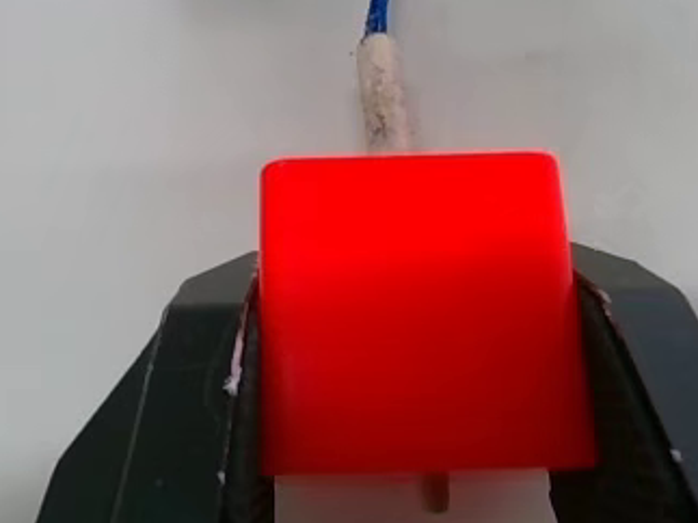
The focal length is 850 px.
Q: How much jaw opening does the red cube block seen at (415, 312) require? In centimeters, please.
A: 2.9 centimeters
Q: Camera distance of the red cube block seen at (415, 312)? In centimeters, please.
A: 7.7 centimeters
